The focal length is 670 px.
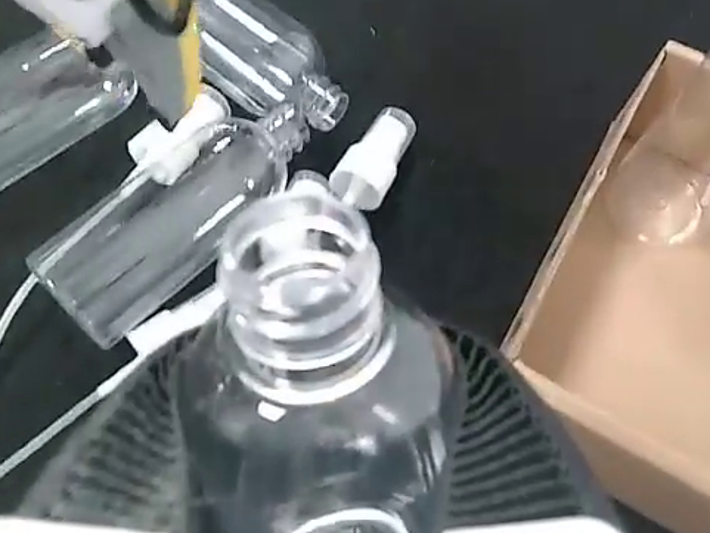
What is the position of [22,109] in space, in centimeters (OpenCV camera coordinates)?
(-13.8, -6.5, 27.5)

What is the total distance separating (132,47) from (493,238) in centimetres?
15.8

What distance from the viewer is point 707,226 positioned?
0.908 feet

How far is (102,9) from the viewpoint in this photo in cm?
18.0

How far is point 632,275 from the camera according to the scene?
0.879 feet

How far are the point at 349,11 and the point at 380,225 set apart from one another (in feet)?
0.366

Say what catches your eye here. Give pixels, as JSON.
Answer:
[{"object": "clear uncapped bottle", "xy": [303, 301]}]

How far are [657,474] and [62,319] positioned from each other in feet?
0.703

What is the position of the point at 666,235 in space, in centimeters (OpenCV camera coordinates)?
(12.6, -1.3, 27.4)

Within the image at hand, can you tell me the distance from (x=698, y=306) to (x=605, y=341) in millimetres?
41

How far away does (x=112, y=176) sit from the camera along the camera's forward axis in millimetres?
279

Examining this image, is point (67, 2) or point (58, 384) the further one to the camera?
point (58, 384)

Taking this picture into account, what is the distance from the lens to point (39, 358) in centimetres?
25.5

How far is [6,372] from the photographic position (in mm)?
252

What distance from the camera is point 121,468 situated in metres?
0.094

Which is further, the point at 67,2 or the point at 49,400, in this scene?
the point at 49,400

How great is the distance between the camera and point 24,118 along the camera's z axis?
0.901 feet
